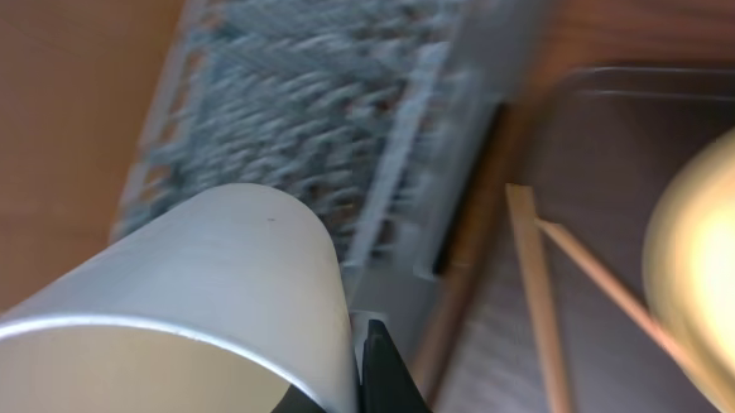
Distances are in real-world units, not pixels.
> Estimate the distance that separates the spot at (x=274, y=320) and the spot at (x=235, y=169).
0.532 m
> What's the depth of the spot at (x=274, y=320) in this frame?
0.069 m
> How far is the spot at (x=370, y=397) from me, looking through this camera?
0.061 m
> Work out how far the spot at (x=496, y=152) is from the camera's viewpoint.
0.330 m
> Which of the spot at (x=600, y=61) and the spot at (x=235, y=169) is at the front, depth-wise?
the spot at (x=600, y=61)
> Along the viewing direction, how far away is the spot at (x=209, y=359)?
0.118 m
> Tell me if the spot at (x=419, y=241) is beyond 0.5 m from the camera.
no
